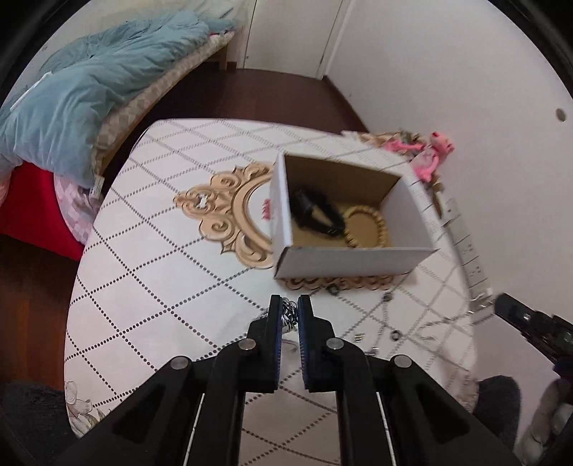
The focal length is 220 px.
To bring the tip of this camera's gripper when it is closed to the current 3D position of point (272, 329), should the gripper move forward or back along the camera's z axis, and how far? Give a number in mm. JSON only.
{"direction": "back", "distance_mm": 39}

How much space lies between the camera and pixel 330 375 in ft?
0.22

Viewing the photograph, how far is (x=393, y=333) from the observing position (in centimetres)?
22.7

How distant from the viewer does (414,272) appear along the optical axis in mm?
281

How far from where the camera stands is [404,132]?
0.87 meters

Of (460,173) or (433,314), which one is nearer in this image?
(433,314)

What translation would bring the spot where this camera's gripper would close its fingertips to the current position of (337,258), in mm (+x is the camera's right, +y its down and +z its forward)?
(45, -21, 66)

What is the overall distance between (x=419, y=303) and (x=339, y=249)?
6.85 inches

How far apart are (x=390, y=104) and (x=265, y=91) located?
1.01m

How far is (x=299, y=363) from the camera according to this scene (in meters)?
0.19

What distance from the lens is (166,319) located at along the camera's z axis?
18.3cm

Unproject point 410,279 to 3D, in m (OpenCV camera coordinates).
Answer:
(0.172, 0.050, 0.273)

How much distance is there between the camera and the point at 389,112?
1.05m

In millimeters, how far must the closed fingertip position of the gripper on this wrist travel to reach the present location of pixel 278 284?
101

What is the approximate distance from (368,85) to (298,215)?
5.082 ft

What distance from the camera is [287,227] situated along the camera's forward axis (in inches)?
7.09

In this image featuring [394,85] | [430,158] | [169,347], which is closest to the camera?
[169,347]

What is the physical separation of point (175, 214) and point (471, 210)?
2.962 ft

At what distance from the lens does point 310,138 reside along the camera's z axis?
0.39m

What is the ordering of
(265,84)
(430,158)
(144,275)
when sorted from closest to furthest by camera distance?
(144,275) < (430,158) < (265,84)

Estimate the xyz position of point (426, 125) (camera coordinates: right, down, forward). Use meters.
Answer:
(0.657, -0.557, 0.780)

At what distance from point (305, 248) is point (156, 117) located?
1453 mm

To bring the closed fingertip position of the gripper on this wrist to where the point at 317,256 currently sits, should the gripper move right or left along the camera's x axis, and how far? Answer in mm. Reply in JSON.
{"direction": "right", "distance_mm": 26}

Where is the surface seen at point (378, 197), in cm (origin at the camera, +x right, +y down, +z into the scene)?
(13.5, -7.0, 30.7)

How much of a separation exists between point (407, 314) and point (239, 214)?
25.0 cm

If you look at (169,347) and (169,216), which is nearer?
(169,347)

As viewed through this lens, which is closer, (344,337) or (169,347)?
(169,347)
